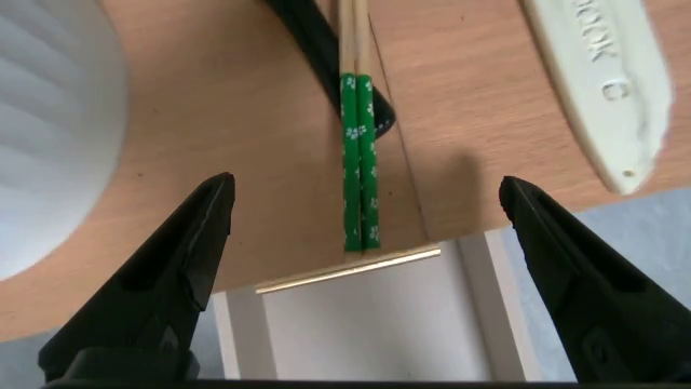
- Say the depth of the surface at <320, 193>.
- I'd say 192 mm.
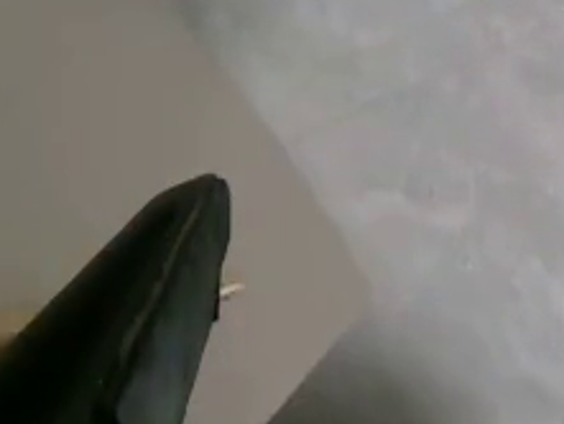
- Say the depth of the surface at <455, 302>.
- I'd say 787 mm.
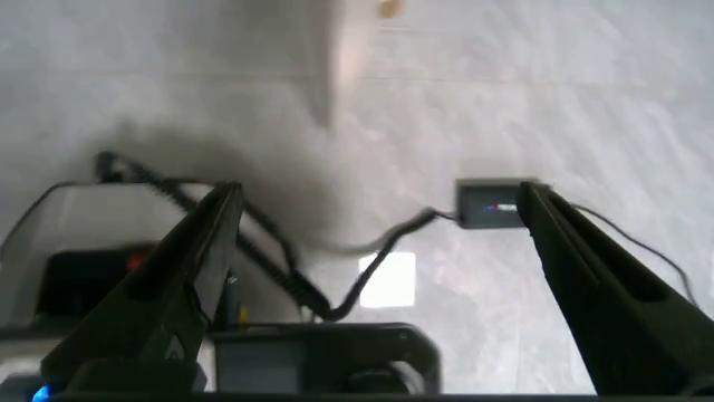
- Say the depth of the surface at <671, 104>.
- I'd say 895 mm.
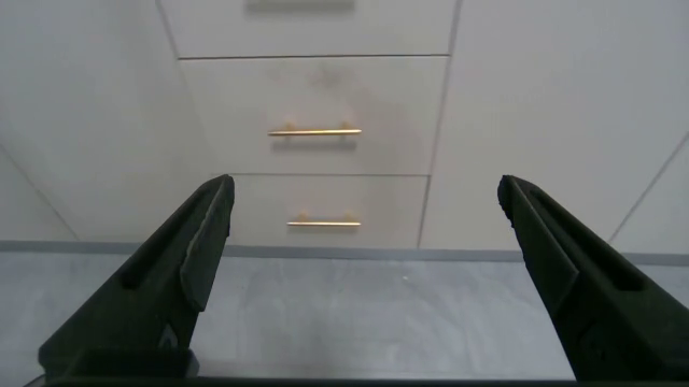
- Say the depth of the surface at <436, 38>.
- I'd say 476 mm.
